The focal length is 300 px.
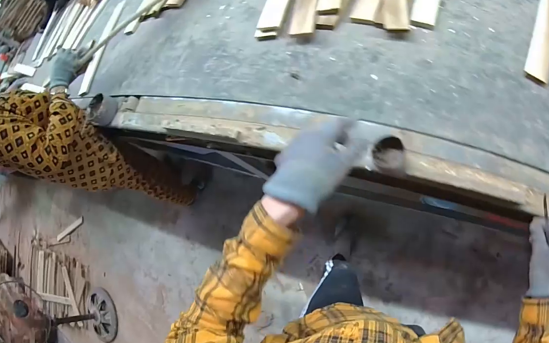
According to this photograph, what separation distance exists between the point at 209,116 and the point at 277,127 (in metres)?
0.17

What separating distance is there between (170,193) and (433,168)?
1167mm

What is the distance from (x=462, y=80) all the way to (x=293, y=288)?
1142 millimetres

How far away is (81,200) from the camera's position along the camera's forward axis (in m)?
2.05

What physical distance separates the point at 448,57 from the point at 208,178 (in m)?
1.29

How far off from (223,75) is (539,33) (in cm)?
72.5

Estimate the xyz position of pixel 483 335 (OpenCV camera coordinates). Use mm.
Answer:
(840, 660, 882)

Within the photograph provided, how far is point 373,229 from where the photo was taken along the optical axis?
126.2 centimetres

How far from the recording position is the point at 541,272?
0.26m

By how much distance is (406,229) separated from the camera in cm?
120.8

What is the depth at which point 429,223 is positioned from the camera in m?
1.16

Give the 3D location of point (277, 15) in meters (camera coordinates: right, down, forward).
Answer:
(-0.012, -0.372, 0.651)

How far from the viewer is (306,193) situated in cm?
30.0

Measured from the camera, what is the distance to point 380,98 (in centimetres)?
52.6

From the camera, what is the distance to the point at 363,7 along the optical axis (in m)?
0.59

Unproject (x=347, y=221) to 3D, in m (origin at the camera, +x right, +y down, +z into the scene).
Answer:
(0.326, 0.221, 1.310)

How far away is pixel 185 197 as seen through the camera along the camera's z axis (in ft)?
4.79

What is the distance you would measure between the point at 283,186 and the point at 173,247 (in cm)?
147.1
